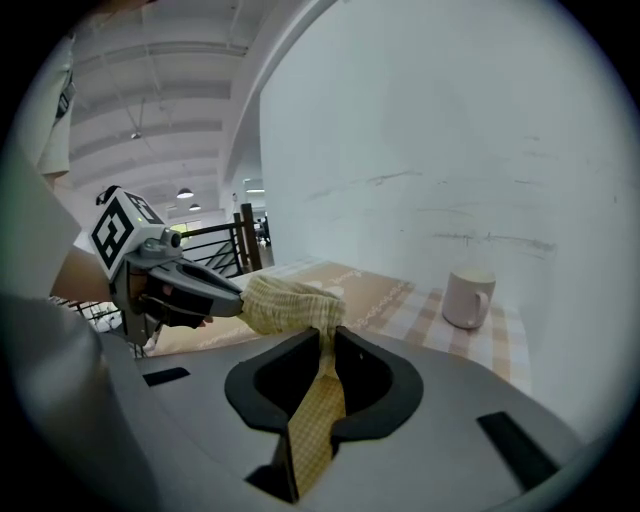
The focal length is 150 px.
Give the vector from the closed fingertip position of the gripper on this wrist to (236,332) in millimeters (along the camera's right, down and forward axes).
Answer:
(-169, 102, 148)

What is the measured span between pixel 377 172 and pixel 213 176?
558.9 cm

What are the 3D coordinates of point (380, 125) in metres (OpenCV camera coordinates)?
(0.151, -0.354, 0.328)

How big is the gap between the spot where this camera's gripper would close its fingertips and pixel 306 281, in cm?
36.5

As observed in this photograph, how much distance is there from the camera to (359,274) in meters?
0.473

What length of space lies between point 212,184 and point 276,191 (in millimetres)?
4876

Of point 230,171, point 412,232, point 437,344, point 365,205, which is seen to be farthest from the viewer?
point 230,171

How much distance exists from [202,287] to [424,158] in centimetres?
46.1

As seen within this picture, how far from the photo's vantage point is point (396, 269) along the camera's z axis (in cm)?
40.7

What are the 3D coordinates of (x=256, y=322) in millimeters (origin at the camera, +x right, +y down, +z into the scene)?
(-68, 68, 134)

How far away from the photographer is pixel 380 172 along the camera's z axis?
376 millimetres

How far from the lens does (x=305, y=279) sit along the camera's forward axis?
486 millimetres

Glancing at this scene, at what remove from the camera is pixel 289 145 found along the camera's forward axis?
0.689 meters

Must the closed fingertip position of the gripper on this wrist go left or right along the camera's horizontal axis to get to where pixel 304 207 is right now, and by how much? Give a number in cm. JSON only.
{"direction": "left", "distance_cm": 9.4}

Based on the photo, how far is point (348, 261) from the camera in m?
0.553

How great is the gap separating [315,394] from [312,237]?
61.6cm

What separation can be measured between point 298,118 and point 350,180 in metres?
0.484

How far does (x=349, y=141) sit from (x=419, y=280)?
0.470 metres

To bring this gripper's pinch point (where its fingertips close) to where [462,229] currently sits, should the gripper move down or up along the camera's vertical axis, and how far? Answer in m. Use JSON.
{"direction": "up", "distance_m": 0.106}

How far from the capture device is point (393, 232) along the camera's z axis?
392 millimetres

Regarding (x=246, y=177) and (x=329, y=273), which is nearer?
(x=329, y=273)

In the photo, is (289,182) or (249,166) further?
(249,166)

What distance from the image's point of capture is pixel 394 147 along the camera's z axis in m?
0.323

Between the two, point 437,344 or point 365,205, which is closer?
point 437,344

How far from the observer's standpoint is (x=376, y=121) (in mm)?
332

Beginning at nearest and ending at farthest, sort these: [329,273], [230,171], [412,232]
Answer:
[412,232]
[329,273]
[230,171]

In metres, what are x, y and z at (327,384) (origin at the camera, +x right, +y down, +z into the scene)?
(0.002, 0.159, 0.151)
